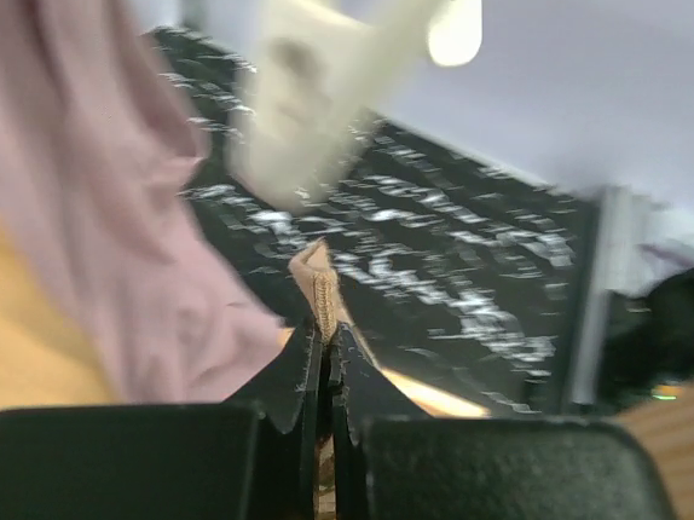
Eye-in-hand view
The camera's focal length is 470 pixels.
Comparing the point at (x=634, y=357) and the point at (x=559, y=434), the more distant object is the point at (x=634, y=357).
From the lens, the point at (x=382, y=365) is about 10.2 cm away.
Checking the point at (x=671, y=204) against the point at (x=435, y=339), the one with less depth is the point at (x=435, y=339).
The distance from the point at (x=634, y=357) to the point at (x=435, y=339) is 20.4 cm.
